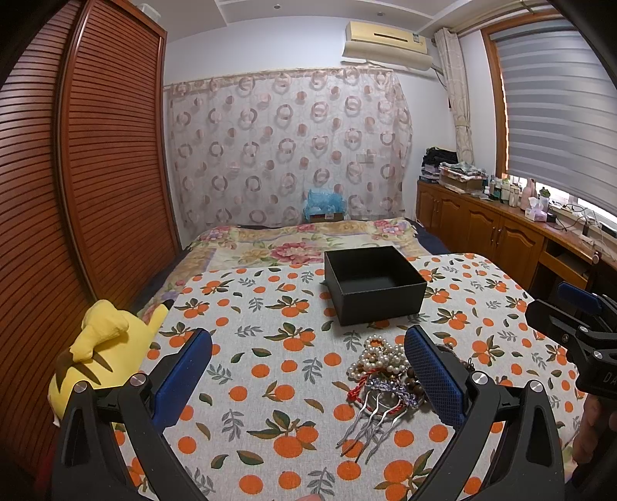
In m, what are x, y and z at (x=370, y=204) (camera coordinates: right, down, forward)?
(0.601, -0.560, 2.211)

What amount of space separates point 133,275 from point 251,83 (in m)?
1.881

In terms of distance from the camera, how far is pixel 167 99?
1.574m

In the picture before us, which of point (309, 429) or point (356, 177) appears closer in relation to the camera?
point (309, 429)

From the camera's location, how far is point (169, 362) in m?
0.075

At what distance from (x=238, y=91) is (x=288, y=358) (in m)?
2.250

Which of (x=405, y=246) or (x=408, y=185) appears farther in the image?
(x=408, y=185)

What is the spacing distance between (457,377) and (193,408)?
0.843ft

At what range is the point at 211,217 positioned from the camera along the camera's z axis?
84.77 inches

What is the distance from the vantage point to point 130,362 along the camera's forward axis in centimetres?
39.7

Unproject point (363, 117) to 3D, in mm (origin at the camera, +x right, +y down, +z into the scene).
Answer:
(512, -1346, 1865)

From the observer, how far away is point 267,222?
224.2cm

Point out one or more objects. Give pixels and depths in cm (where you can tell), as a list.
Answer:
- floral bedspread (301,246): 131.8 cm
- empty open black box (372,283): 41.1 cm
- slatted wooden wardrobe (77,192)
- yellow plush toy (98,353)
- silver hair comb (370,417): 19.2 cm

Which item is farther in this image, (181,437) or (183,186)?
(183,186)

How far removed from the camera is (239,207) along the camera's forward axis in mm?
2148

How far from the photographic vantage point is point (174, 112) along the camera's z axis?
5.418ft

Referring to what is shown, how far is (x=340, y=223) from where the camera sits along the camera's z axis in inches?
59.92

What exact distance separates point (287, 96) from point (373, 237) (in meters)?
1.502
